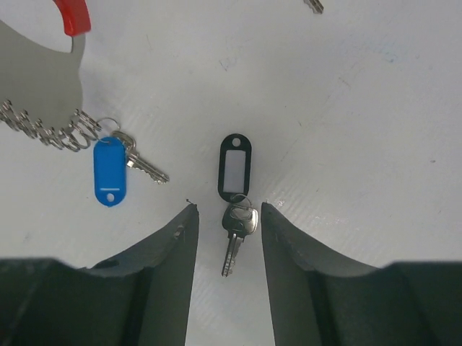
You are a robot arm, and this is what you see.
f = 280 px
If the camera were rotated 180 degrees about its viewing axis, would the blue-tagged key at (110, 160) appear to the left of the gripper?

no

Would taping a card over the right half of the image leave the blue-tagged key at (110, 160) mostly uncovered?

yes

